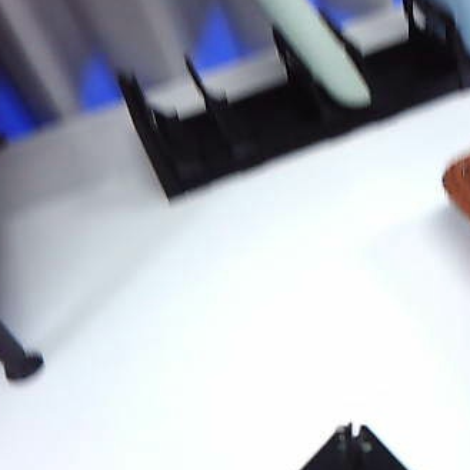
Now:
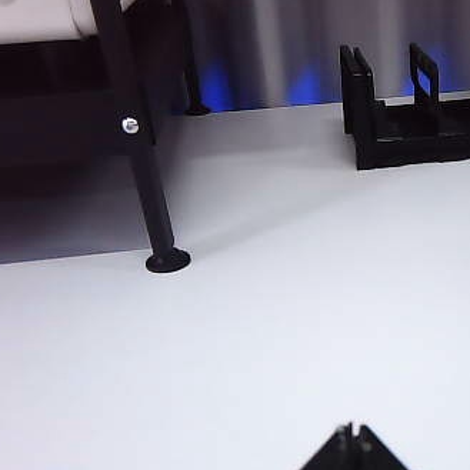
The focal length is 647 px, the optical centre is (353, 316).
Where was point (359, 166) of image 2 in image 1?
[168, 194]
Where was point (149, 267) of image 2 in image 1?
[8, 378]
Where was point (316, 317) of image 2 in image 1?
[166, 401]
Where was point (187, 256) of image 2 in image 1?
[39, 358]
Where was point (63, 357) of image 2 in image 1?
out of view
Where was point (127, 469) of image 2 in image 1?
out of view
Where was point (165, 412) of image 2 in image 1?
out of view
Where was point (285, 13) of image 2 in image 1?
[49, 26]
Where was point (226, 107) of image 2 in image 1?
[22, 121]
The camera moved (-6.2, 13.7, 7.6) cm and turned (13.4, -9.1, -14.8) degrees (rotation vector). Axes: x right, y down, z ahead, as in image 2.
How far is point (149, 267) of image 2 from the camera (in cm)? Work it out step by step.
In image 1: (8, 378)
Lens distortion: small
Corrected for the turn = (8, 378) rotated by (-13.4, 9.1, 14.8) degrees = (98, 449)
Shift in y = 449 − 267 = 182 px
Pixels from centre = 449 − 316 = 133 px
Depth = (focal length × move down − pixels from centre × move ahead) / shift = (647 × 13.7 − 133 × 7.6) / 182 = (8863.9 − 1010.8) / 182 = 7853.1 / 182 = 43.1 cm
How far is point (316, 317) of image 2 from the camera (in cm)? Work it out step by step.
In image 1: (166, 401)
Lens distortion: small
Corrected for the turn = (166, 401) rotated by (-13.4, 9.1, 14.8) degrees = (231, 516)
Shift in y = 516 − 317 = 199 px
Pixels from centre = 516 − 316 = 200 px
Depth = (focal length × move down − pixels from centre × move ahead) / shift = (647 × 13.7 − 200 × 7.6) / 199 = (8863.9 − 1520) / 199 = 7343.9 / 199 = 36.9 cm
